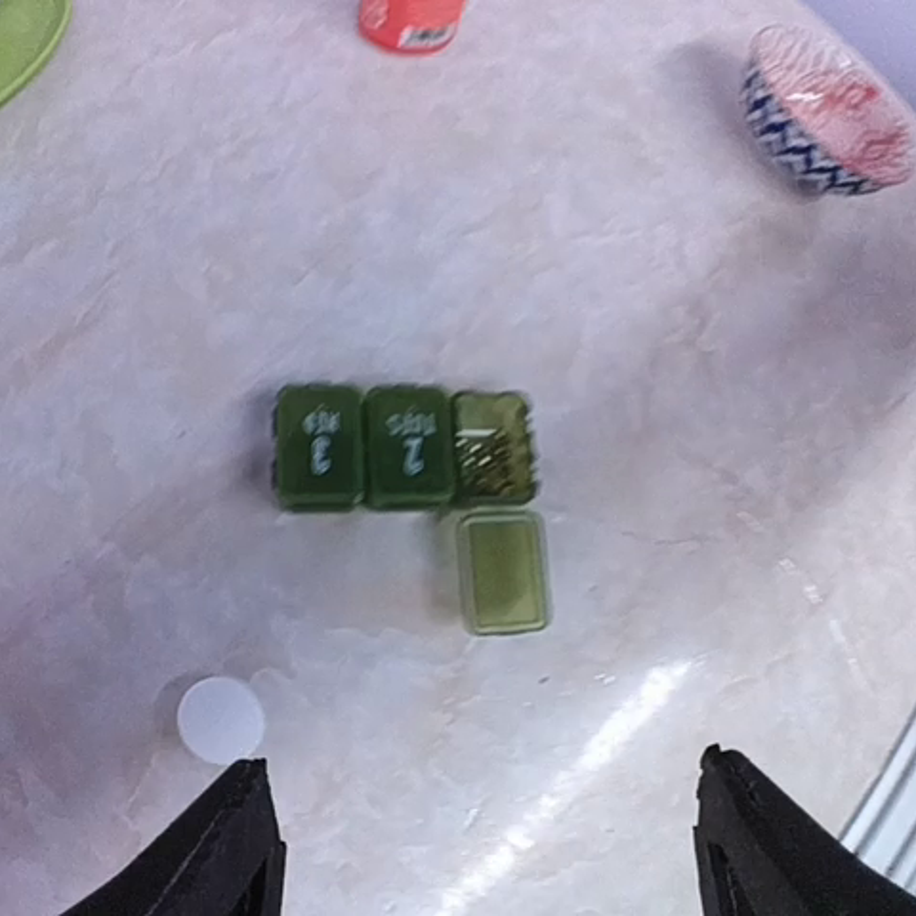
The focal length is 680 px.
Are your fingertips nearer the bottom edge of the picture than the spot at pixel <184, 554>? Yes
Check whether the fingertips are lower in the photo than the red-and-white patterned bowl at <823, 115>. Yes
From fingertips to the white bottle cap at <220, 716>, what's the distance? 5.6 inches
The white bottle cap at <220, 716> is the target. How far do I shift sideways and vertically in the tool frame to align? 3.4 inches left and 3.1 inches down
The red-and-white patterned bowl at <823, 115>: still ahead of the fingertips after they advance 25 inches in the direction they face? No
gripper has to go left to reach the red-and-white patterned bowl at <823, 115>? No
